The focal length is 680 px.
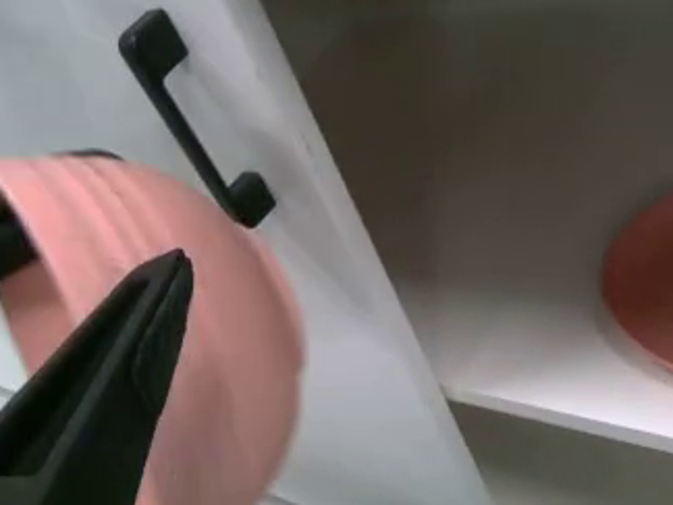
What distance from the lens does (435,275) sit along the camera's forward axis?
48.4 centimetres

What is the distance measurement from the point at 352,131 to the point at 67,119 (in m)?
0.332

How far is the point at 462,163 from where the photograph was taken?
1.836 ft

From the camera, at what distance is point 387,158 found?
1.983ft

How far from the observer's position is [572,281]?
431mm

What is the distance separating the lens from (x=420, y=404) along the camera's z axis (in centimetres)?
41.5

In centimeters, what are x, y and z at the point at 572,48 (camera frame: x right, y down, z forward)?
(21.6, -18.5, 61.1)

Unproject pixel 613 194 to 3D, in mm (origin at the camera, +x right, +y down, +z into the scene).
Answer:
(198, -41, 470)

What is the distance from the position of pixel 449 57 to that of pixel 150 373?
632 millimetres

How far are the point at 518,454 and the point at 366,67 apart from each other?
43.3 cm

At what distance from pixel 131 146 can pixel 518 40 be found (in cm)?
43.3

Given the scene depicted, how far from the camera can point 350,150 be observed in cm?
64.7

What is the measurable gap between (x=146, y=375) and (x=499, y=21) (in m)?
0.666

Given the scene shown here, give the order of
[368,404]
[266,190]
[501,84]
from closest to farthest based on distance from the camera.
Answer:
[266,190]
[368,404]
[501,84]

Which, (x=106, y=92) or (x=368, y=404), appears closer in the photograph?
(x=106, y=92)

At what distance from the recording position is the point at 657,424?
344 millimetres

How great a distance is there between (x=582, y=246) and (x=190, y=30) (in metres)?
0.292

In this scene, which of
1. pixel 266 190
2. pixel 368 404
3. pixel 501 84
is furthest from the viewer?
pixel 501 84

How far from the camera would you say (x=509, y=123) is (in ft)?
1.882

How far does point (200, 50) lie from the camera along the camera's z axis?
28.3 centimetres

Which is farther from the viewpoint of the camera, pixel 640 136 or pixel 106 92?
pixel 640 136

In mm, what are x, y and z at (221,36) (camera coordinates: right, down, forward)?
(-43, -82, 272)
